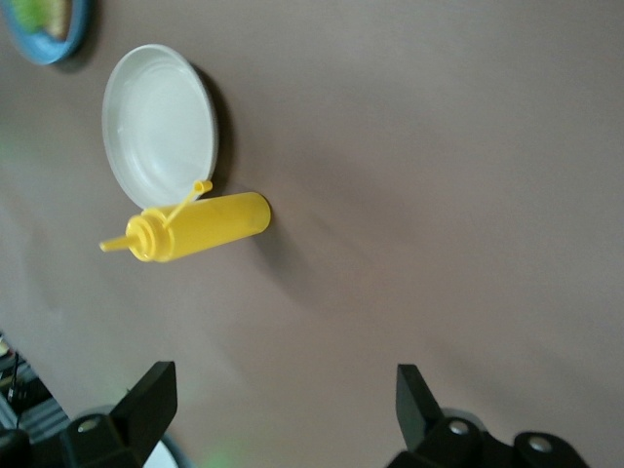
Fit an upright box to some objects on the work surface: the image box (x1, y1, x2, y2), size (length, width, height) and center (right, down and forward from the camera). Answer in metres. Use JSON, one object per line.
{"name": "yellow squeeze bottle", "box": [99, 181, 271, 262], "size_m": [0.057, 0.045, 0.154], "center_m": [-0.091, -0.014, 0.358]}

